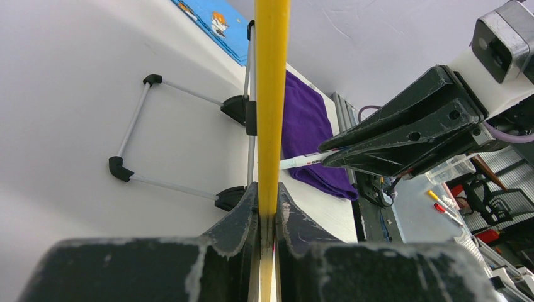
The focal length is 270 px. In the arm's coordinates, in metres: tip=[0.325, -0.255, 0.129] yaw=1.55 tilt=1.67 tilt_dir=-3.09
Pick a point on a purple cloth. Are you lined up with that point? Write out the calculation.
Purple cloth: pixel (306, 129)
Spot straight below the gripper: (179, 267)
Gap right in the image: about 0.167 m
Gap up in the image: about 0.288 m
Image right, in the arm's axes = (cos(yaw), sin(yaw)) = (cos(1.55), sin(1.55)) = (0.021, 1.000)
Image up, in the arm's axes = (-sin(yaw), cos(yaw)) = (-1.000, 0.021)
Move = gap right * image right + gap up * image up = 0.167 * (0.021, 1.000) + 0.288 * (-1.000, 0.021) = (-0.284, 0.173) m
New position = tip + move = (0.325, -0.255) + (-0.284, 0.173) = (0.041, -0.082) m
Length of the move = sqrt((-0.284)^2 + 0.173^2) = 0.333 m
Lined up (within 0.02 m)? 0.333 >= 0.02, so no
